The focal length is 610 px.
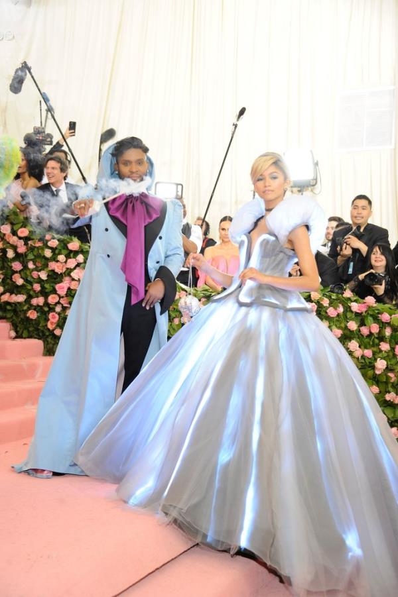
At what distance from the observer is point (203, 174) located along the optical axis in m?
9.17

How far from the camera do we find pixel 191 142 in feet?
30.2

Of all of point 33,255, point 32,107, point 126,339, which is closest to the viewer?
point 126,339

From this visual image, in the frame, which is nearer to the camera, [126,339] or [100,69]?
[126,339]

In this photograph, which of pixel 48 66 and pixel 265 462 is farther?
pixel 48 66

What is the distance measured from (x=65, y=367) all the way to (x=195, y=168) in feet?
22.4

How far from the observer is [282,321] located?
241 cm

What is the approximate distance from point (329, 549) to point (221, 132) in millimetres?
7890

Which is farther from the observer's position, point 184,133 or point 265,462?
point 184,133

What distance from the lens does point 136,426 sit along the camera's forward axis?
2.46 m

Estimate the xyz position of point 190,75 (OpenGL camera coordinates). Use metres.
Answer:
(-0.14, 3.37, -9.23)

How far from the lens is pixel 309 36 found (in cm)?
848

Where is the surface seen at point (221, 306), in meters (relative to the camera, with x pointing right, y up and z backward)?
(0.09, -0.03, -2.56)

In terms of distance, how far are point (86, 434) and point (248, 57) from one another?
24.8 ft

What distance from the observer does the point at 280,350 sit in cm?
228

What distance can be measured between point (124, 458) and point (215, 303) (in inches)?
29.2

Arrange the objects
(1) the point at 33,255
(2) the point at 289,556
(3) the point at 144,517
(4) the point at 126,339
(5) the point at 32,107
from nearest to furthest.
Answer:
(2) the point at 289,556, (3) the point at 144,517, (4) the point at 126,339, (1) the point at 33,255, (5) the point at 32,107

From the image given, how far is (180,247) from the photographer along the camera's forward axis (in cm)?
292

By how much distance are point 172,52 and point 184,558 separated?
8.53 meters

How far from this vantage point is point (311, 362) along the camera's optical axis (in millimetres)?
2258

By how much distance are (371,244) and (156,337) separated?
2842 mm

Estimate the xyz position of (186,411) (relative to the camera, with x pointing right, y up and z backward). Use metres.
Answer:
(-0.04, -0.41, -2.19)

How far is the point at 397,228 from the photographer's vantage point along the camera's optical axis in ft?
26.0
